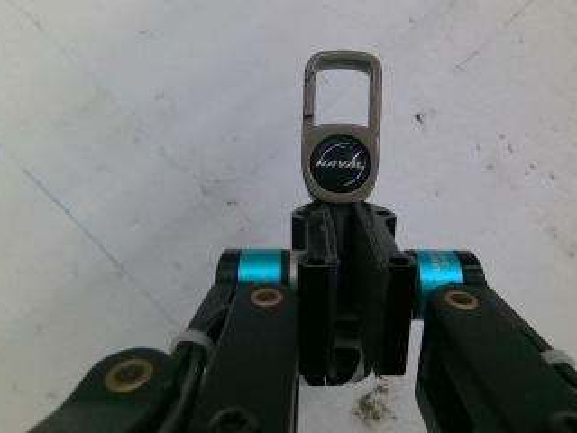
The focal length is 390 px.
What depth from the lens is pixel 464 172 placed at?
218mm

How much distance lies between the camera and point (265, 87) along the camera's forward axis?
0.210 meters

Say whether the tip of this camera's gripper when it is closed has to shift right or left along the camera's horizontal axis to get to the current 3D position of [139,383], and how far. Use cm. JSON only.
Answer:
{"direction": "left", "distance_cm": 3.4}

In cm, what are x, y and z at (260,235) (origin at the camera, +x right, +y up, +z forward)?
(-1.4, -1.0, 20.2)

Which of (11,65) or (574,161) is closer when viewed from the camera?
(11,65)

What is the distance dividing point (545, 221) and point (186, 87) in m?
0.214

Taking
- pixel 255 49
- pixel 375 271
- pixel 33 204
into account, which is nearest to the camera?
pixel 375 271

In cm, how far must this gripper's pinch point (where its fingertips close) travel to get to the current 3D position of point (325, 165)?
2.4

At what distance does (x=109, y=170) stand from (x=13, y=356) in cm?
9.6

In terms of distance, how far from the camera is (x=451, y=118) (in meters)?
0.221

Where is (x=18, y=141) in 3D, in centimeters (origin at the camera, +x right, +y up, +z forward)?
(-13.1, 3.6, 19.3)

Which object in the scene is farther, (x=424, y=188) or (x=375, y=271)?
(x=424, y=188)

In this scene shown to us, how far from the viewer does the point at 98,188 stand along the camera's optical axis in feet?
0.639

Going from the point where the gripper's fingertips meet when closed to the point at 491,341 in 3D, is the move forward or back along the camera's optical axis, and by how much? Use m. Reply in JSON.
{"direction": "back", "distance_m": 0.053}

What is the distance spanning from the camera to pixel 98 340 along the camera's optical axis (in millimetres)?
188

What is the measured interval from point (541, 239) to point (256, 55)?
0.191 m

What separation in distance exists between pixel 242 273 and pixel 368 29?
18.8 centimetres

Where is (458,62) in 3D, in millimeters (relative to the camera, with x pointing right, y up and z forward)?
(100, 90, 225)

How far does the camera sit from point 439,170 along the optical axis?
21.7 cm

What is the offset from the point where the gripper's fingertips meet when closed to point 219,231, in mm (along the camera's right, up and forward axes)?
(-48, 0, 86)

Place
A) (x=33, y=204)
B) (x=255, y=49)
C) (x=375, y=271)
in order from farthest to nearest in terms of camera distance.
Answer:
(x=255, y=49) → (x=33, y=204) → (x=375, y=271)

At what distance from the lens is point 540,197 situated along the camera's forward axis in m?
0.222

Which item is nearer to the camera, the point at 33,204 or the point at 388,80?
the point at 33,204

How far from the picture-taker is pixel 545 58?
232 mm

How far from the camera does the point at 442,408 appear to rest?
68mm

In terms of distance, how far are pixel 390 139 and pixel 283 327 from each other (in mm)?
172
